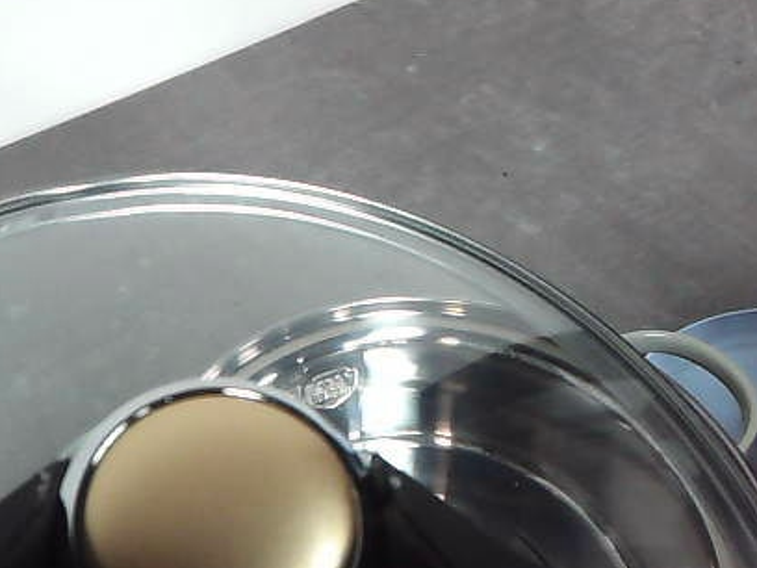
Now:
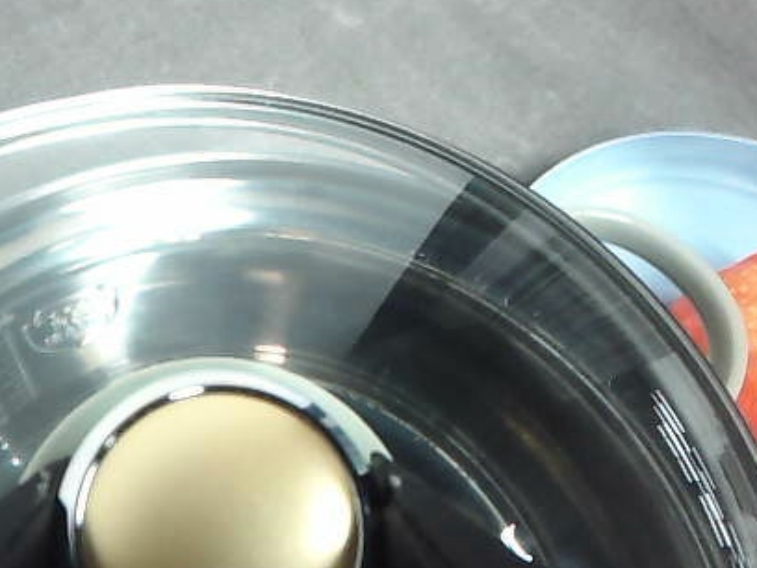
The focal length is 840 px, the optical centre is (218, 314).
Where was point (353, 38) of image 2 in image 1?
[533, 240]
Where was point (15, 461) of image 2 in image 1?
hidden
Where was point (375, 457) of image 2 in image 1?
moved
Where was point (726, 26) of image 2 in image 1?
out of view
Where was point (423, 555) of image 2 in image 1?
on the gripper
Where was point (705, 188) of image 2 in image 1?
out of view
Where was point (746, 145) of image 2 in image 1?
out of view
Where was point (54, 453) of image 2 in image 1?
moved
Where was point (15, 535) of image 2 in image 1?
on the gripper
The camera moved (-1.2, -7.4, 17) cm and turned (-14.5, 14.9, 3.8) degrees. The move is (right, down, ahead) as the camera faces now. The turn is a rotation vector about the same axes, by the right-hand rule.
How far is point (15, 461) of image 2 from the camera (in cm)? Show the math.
Same point in image 1: hidden, so can't triangulate
Estimated depth ≈ 17.6 cm
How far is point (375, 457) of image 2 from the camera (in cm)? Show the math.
Same point in image 1: it moved, so can't triangulate
Estimated depth ≈ 12.0 cm
